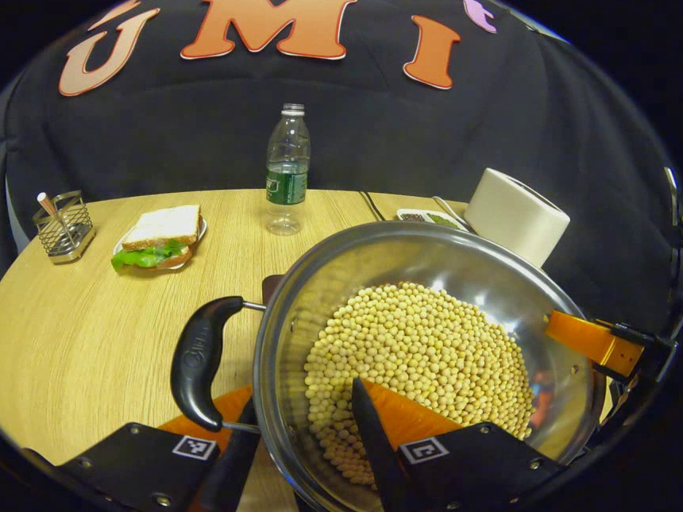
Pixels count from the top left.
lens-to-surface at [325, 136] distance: 0.498 meters
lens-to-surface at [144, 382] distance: 0.144 meters
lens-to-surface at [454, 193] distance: 0.671 meters
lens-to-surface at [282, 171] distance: 0.299 meters
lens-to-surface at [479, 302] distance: 0.243 meters
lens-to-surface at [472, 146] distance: 0.566 meters
